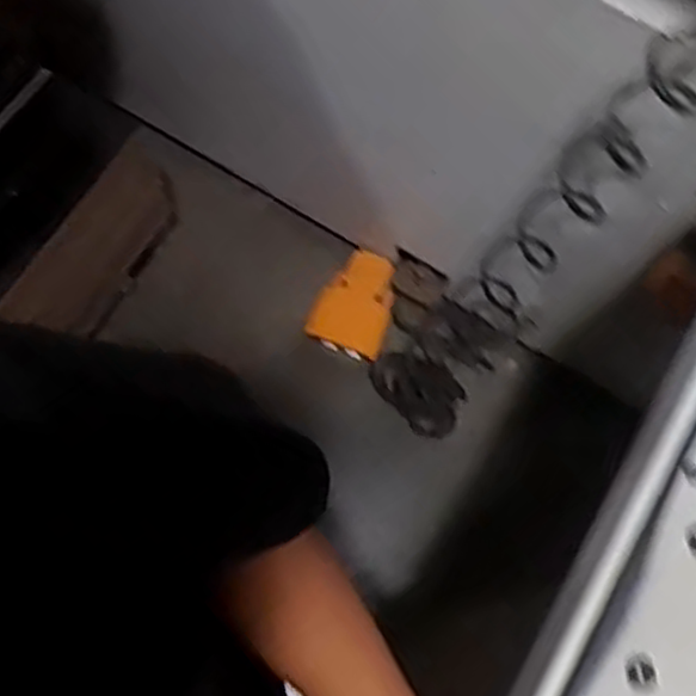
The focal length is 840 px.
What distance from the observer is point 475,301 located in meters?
1.351

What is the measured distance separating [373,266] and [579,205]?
0.644 meters

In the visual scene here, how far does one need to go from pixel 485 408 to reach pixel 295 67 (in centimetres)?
65.3

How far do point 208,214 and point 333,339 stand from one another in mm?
335

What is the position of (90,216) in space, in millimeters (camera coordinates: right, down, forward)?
(-341, -174, 1124)

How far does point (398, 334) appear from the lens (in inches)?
60.96

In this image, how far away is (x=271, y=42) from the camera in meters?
1.211

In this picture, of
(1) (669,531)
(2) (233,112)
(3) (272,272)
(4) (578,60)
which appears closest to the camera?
(1) (669,531)

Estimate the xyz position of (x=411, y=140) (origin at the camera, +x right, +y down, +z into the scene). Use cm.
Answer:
(9.6, -31.6, 127.8)

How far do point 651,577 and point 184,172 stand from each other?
42.57 inches

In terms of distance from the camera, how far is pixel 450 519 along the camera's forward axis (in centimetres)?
151.6

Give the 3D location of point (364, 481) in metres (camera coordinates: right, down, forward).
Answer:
(0.030, 0.242, 1.534)

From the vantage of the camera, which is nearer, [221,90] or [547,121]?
[547,121]

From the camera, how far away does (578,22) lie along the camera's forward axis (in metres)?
0.970

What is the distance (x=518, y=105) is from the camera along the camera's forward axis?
1.109m

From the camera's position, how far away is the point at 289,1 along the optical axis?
1.124 m

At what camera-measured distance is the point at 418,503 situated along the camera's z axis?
5.005ft

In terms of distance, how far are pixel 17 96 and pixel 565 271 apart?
2.390 ft

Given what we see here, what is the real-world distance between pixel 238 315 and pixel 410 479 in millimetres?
510

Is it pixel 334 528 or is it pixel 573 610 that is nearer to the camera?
pixel 573 610

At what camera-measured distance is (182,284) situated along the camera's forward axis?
65.18 inches

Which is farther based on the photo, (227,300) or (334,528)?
(227,300)

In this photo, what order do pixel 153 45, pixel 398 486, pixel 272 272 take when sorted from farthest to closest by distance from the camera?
pixel 272 272, pixel 398 486, pixel 153 45
